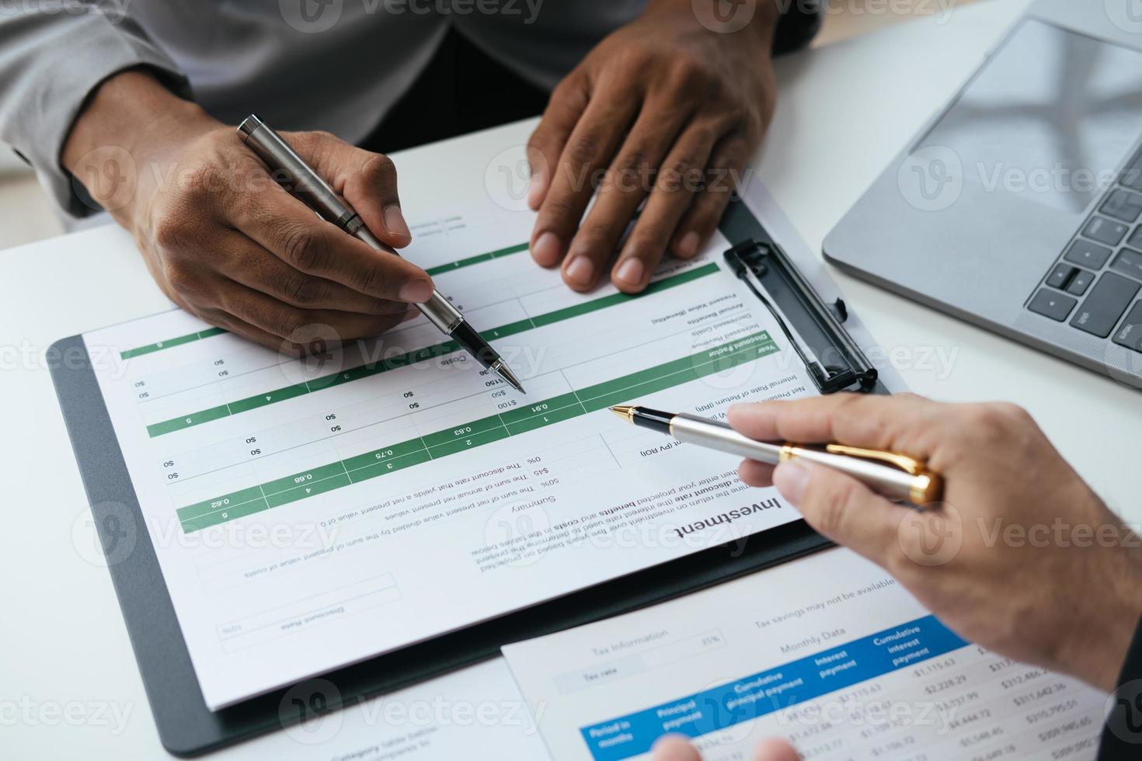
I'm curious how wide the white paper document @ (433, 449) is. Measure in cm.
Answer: 19.2 cm.
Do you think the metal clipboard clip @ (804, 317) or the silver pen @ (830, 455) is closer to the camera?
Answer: The silver pen.
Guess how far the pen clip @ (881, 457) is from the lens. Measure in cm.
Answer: 45.5 cm.
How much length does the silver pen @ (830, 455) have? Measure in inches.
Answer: 4.9 in.
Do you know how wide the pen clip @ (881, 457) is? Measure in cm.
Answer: 0.3 cm.
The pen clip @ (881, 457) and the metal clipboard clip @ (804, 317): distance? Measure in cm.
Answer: 13.3 cm.
